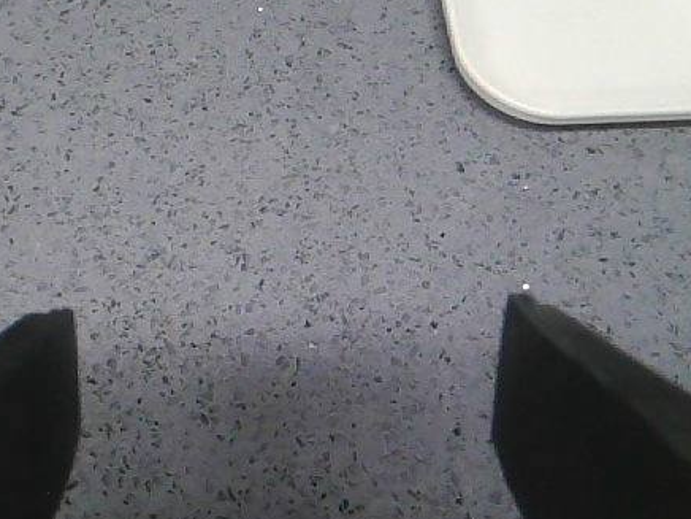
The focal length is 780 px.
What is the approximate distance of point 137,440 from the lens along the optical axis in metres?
0.229

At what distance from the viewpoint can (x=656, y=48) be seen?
0.311 m

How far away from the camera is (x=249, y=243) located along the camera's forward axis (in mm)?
256

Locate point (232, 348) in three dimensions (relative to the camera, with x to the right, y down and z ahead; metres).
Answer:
(-0.035, 0.027, 0.243)

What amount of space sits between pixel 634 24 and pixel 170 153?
0.192 metres

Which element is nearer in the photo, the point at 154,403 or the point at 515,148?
the point at 154,403

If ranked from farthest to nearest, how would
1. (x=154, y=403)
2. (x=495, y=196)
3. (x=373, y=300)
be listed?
1. (x=495, y=196)
2. (x=373, y=300)
3. (x=154, y=403)

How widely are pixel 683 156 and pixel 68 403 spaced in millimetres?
252

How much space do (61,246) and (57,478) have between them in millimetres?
157

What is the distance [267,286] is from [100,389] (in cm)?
5.9

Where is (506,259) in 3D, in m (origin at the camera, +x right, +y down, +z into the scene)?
(0.054, 0.000, 0.267)

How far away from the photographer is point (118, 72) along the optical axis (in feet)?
0.900

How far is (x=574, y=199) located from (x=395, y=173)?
63 mm

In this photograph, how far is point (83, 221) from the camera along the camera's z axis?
251 mm

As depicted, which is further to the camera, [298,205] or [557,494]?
[298,205]

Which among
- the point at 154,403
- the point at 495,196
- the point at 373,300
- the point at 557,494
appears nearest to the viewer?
the point at 557,494

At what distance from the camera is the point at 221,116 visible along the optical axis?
273mm

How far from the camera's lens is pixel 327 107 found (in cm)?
28.1

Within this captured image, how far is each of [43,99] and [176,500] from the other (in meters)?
0.143

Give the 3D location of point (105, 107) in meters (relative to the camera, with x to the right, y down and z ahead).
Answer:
(-0.085, -0.054, 0.268)

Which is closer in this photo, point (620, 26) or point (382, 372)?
point (382, 372)

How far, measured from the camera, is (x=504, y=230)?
0.890 feet

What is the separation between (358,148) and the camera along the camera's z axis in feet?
0.906
